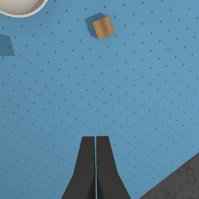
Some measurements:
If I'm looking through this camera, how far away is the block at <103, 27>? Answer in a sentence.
The camera sees the block at <103, 27> at a depth of 24.0 cm.

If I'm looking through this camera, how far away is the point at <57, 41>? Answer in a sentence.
The camera sees the point at <57, 41> at a depth of 26.8 cm.

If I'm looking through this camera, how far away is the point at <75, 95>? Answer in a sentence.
The camera sees the point at <75, 95> at a depth of 30.8 cm.

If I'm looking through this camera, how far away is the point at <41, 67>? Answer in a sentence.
The camera sees the point at <41, 67> at a depth of 28.4 cm.

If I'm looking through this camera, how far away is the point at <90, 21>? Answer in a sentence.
The camera sees the point at <90, 21> at a depth of 25.9 cm.

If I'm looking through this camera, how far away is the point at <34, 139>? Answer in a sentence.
The camera sees the point at <34, 139> at a depth of 34.4 cm.

